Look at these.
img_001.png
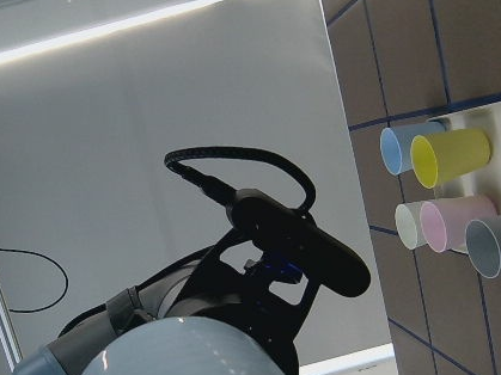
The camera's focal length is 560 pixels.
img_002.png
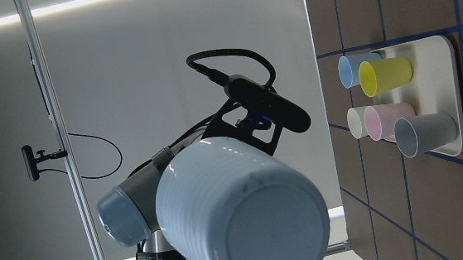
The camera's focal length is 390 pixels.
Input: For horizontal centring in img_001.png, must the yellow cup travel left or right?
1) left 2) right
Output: 1
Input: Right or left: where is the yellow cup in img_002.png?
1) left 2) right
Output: 2
